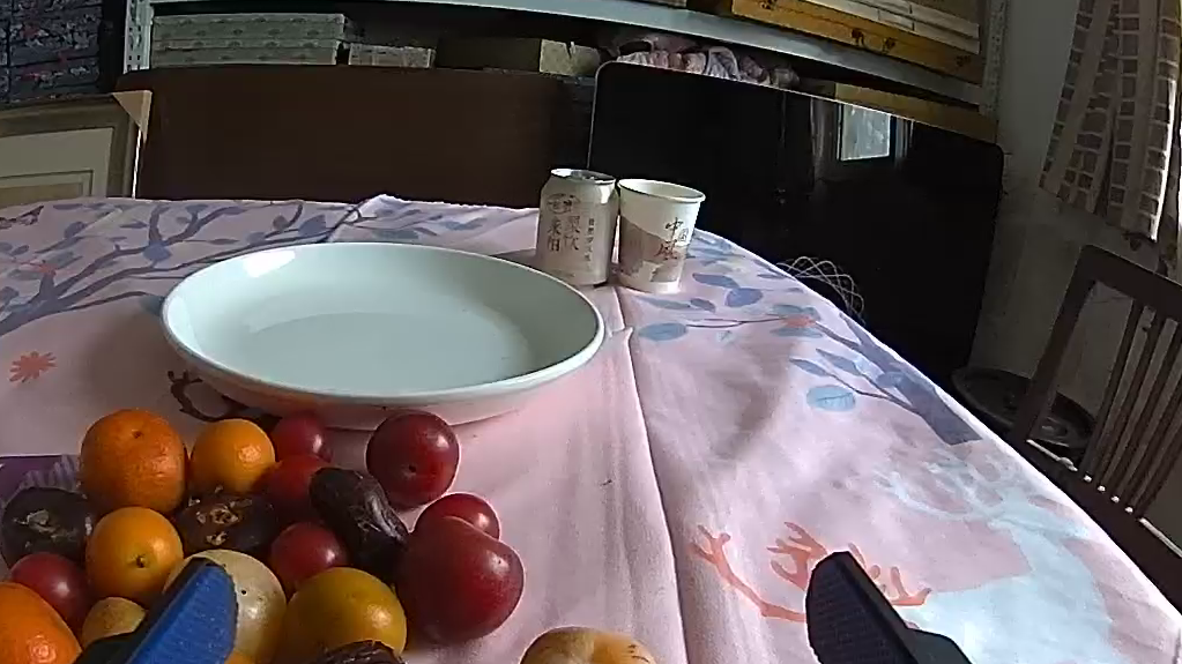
Input: Suppose a laser rangefinder on the camera measures both. Which reflection returns later, the red fruit at pixel (459, 577) or the paper cup?
Output: the paper cup
Input: If a cord tied at the lens exactly reached the paper cup, would it be too short for the red fruit at pixel (459, 577)?
Output: no
Input: Which appears later when sweeping across the photo from right to left, the paper cup or the red fruit at pixel (459, 577)?
Output: the red fruit
